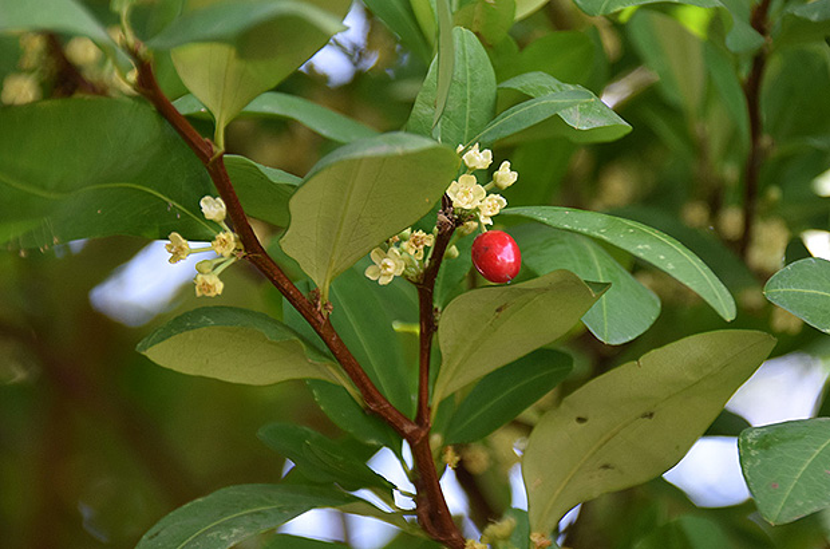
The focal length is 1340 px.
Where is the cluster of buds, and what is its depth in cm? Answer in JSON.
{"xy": [217, 245], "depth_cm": 21.3}
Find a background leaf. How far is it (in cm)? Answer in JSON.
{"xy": [635, 419], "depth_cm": 24.5}
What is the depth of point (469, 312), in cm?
22.8
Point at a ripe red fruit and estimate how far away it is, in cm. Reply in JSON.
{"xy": [497, 256], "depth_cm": 21.9}
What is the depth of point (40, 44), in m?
0.323
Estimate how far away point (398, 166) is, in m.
0.200
